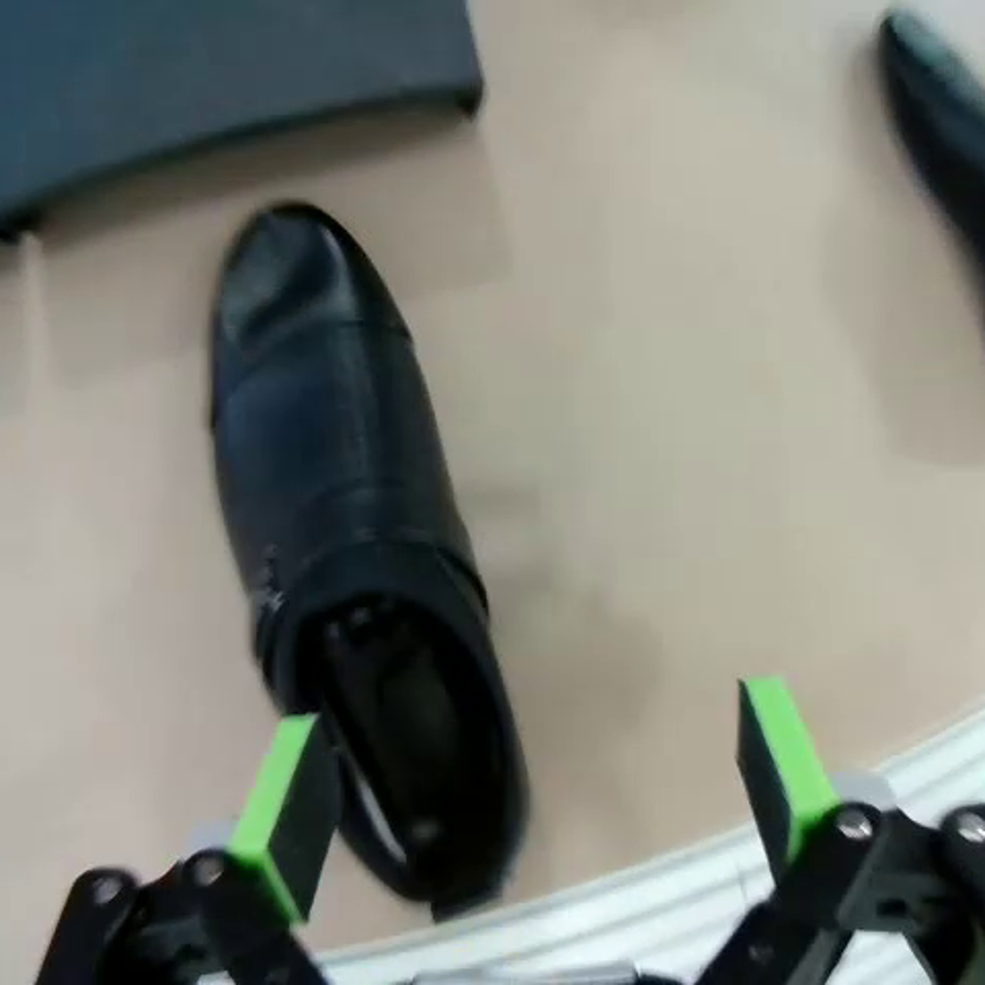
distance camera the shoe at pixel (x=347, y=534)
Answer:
22.1 centimetres
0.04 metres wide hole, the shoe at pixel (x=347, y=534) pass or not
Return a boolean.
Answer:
false
